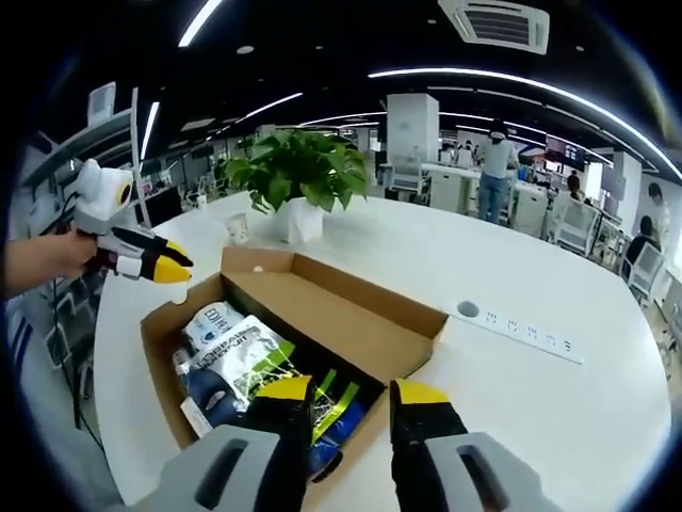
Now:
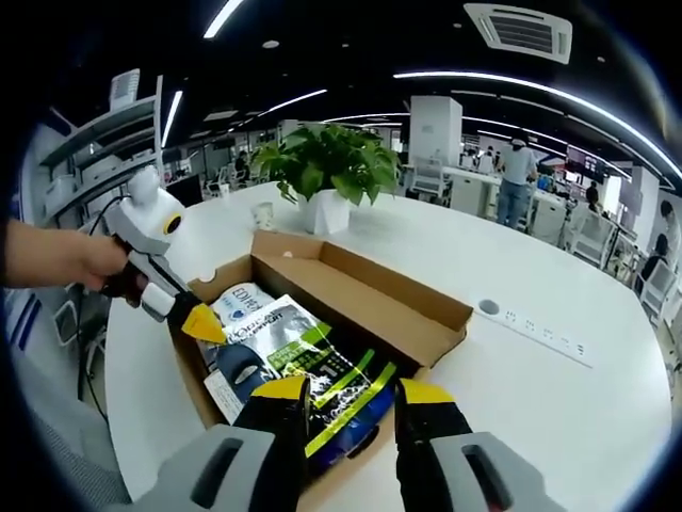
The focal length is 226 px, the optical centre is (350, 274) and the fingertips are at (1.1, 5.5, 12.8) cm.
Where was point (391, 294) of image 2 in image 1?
[364, 305]
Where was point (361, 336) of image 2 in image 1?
[322, 356]
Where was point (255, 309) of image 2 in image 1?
[225, 331]
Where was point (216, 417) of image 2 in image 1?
[192, 439]
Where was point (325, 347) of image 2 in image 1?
[288, 369]
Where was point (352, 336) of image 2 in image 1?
[313, 356]
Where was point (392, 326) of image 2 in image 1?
[361, 341]
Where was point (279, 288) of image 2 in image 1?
[248, 306]
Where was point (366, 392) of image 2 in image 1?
[330, 412]
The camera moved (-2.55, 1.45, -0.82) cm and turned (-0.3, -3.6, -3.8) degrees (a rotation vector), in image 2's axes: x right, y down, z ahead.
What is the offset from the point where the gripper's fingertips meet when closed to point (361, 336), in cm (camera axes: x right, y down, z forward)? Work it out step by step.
In image 1: (322, 356)
Lens distortion: small
With the camera's turn undone = (322, 356) rotated by (0.3, 3.6, 3.8) degrees = (331, 353)
Parallax in x = 331 - 361 = -30 px
Pixels from centre = 331 - 350 = -19 px
Depth = (focal length * move right - pixels from centre * move ahead) / parallax = (226 * (-2.55) - (-19) * (-0.82)) / (-30) = (-576.3 - 15.58) / (-30) = -591.88 / (-30) = 19.7 cm
Right of the camera ~ 0.9 cm
Down from the camera ~ 5.6 cm
From the fingertips = (right, down, depth) - fingertips = (0.9, 5.6, 19.7) - (1.1, 5.5, 12.8) = (-0.2, 0.1, 6.9) cm
Is that point where the fingertips would close? no
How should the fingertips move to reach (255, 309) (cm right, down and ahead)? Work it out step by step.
In image 1: (225, 331)
Lens distortion: too large to triangulate
Estimated depth ~ 25.0 cm
Right of the camera ~ -11.4 cm
Down from the camera ~ 4.2 cm
From the fingertips = (right, down, depth) - fingertips = (-11.4, 4.2, 25.0) - (1.1, 5.5, 12.8) = (-12.5, -1.3, 12.2) cm
Is that point where the fingertips would close? no
